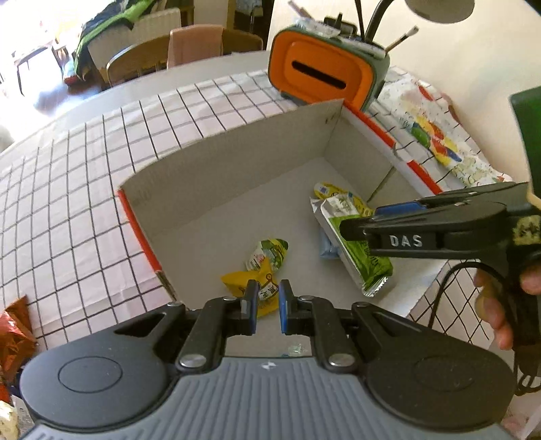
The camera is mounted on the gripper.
[request] Do you think the point at (254, 128) or the point at (316, 11) is closer to the camera?
[reply] The point at (254, 128)
[request] Estimate how far from the lens the point at (165, 196) is. Roughly is fine.
[reply] 23 cm
[request] What's the range from the camera to the point at (273, 198)? Roughly is fine.
[reply] 32 cm
[request] Give me the direct distance from the point at (316, 11) to the point at (254, 128). Roughly is fine.
[reply] 86 cm
[request] Would you say the point at (196, 293) is behind the point at (284, 153), depth-wise, from the camera's view?
[reply] No
